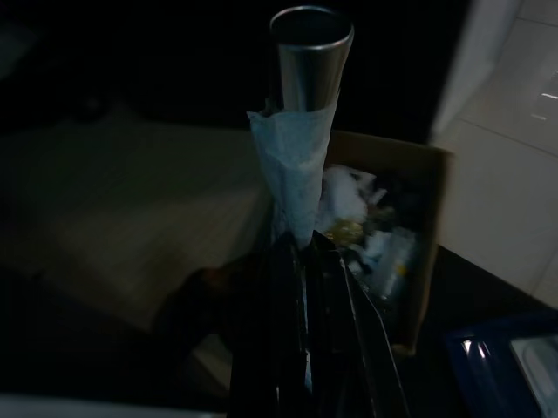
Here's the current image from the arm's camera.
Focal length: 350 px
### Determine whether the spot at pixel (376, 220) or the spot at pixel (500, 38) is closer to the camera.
the spot at pixel (376, 220)

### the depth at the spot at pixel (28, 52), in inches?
39.2 inches

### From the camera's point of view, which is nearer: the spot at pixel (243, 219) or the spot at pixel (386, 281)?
the spot at pixel (386, 281)

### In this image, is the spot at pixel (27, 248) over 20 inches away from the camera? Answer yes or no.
yes

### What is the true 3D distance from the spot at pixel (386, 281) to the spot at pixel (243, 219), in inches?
15.3 inches

